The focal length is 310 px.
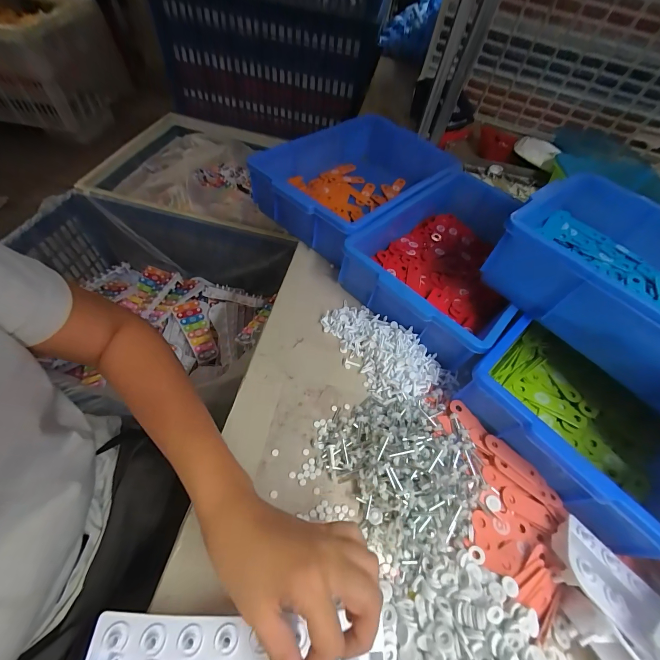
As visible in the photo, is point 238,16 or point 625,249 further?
point 238,16

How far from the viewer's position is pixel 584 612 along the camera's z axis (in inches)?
11.18

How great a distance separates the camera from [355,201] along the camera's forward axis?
0.638m

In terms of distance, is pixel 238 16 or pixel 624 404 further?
pixel 238 16

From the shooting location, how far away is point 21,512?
0.863 feet

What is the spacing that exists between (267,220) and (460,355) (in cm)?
85.7

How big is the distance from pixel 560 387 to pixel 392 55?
139.5cm

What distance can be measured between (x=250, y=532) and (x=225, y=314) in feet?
2.855

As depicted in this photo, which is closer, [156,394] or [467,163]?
[156,394]

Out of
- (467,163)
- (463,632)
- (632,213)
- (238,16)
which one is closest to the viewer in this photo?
(463,632)

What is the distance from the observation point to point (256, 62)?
1015 mm

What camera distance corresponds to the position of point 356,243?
0.443 metres

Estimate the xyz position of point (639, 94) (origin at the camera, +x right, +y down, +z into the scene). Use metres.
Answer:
(0.872, -0.663, 0.869)

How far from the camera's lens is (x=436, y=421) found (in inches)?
15.13

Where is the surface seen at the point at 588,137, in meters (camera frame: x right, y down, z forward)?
(0.838, -0.625, 0.997)

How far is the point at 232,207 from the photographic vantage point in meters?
1.062

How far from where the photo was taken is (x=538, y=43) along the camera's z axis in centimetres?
87.0

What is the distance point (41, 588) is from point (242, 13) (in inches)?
51.37

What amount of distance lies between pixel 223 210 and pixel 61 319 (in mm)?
915

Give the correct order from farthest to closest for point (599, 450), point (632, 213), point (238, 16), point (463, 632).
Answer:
point (238, 16)
point (632, 213)
point (599, 450)
point (463, 632)

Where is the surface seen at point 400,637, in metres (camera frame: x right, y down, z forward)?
(0.064, 0.278, 0.279)

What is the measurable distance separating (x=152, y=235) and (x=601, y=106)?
4.778 feet

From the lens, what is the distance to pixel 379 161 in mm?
703
